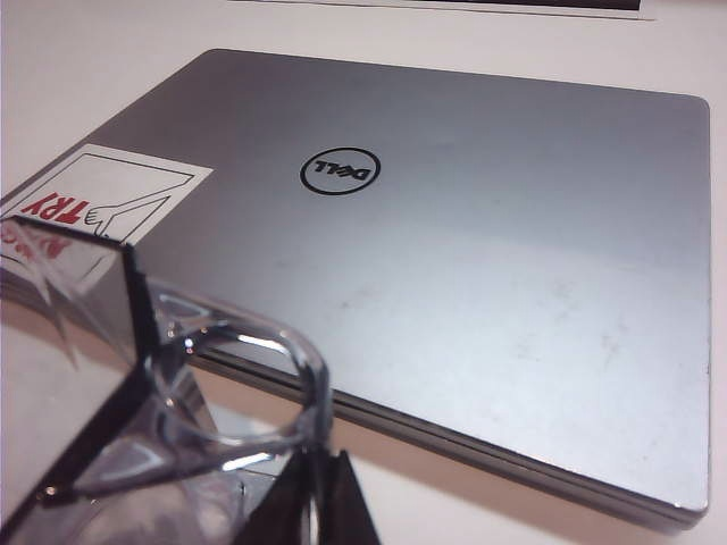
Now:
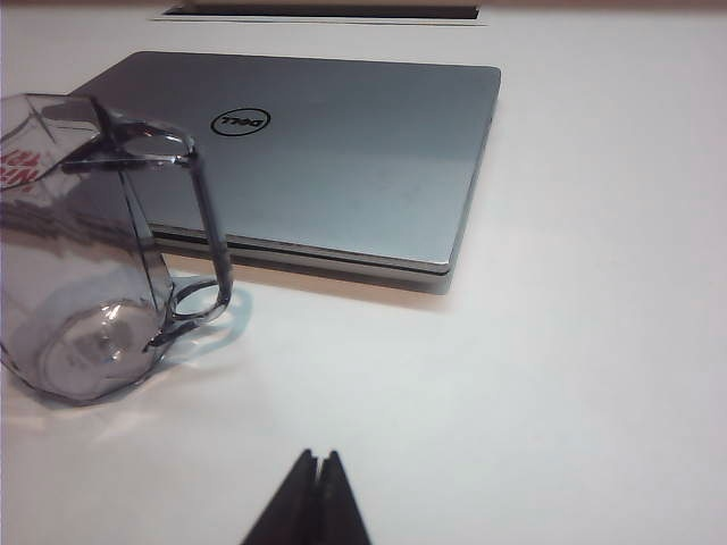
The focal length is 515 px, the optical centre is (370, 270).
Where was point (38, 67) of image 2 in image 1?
[97, 58]
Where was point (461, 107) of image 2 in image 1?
[663, 166]
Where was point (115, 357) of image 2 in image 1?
out of view
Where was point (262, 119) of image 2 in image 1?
[370, 168]
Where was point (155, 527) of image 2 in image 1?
out of view
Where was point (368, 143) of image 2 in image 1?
[528, 224]
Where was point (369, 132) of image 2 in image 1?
[527, 202]
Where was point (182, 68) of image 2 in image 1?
[264, 77]
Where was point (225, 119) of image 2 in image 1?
[319, 165]
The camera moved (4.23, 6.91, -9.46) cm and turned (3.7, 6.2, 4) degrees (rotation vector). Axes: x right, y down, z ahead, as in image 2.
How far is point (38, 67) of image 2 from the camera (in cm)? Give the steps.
Same point in image 1: (97, 58)
Lens distortion: small
Without the rotation = (97, 58) rotated by (-3.7, -6.2, -4) degrees = (15, 105)
Parallax in y = 105 − 67 = 38 px
Pixels from centre = 105 − 270 = -165 px
Depth = (focal length × move down − pixels from centre × move ahead) / parallax = (515 × 6.91 − (-165) × (-9.46)) / 38 = (3558.65 − 1560.9) / 38 = 1997.75 / 38 = 52.6 cm
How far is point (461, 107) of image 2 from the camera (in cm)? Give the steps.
Same point in image 1: (663, 166)
Lens distortion: small
Without the rotation = (663, 166) rotated by (-3.7, -6.2, -4) degrees = (584, 188)
Parallax in x = 584 − 461 = 123 px
Pixels from centre = 584 − 370 = 214 px
Depth = (focal length × move right − pixels from centre × move ahead) / parallax = (515 × 4.23 − 214 × (-9.46)) / 123 = (2178.45 − (-2024.44)) / 123 = 4202.89 / 123 = 34.2 cm
